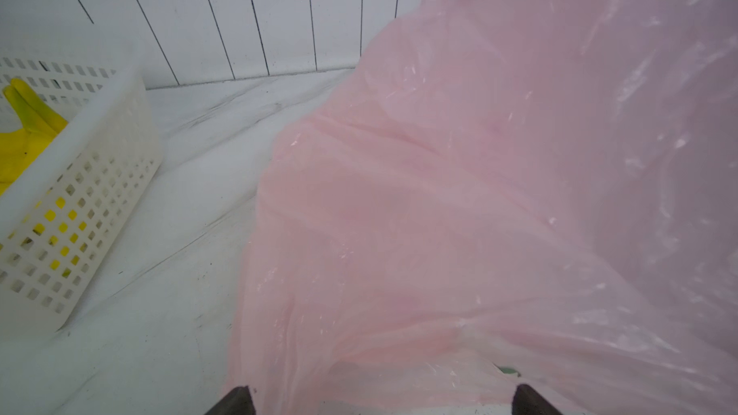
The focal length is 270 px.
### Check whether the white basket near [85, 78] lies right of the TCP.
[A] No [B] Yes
[A] No

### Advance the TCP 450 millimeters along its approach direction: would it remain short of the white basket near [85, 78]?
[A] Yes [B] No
[B] No

